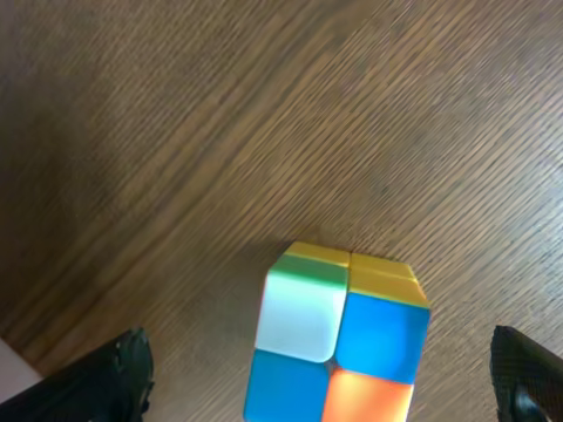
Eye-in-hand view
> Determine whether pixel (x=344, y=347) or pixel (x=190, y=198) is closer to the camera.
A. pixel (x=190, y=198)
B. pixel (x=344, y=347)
B.
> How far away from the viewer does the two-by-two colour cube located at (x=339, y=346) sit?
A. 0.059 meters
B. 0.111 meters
B.
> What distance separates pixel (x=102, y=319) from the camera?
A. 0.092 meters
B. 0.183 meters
B.
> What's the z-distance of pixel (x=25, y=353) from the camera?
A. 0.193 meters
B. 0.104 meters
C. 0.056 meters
A.
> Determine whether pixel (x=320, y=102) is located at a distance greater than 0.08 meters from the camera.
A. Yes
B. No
A.
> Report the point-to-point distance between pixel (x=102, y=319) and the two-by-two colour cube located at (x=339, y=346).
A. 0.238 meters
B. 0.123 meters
B.
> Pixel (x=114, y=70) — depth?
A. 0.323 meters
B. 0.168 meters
B.
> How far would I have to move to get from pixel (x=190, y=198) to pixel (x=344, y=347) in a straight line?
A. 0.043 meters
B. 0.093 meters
B.
